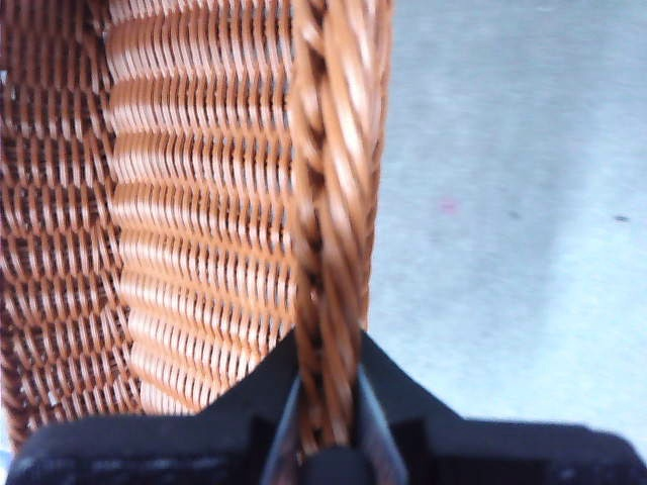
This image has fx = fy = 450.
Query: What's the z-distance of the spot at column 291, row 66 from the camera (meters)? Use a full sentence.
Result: The distance between the lens and the spot at column 291, row 66 is 0.165 m.
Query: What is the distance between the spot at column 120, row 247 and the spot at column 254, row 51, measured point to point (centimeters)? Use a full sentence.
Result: Between the spot at column 120, row 247 and the spot at column 254, row 51, the distance is 12.5 cm.
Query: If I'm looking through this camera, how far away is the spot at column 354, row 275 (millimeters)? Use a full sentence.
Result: The distance from the camera to the spot at column 354, row 275 is 93 mm.
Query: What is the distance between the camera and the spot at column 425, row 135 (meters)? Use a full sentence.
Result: Looking through the camera, the spot at column 425, row 135 is about 0.278 m away.
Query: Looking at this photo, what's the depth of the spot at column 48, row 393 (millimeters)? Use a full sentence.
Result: The distance from the camera to the spot at column 48, row 393 is 218 mm.
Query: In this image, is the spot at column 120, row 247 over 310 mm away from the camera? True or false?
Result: false
